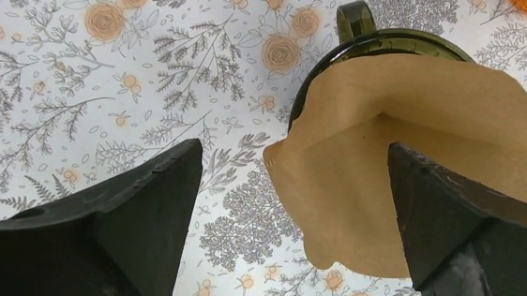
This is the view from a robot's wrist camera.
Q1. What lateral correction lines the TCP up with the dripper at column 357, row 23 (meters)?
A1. About 0.032 m to the right, I think.

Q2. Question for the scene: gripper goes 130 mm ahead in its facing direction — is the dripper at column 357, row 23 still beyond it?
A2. No

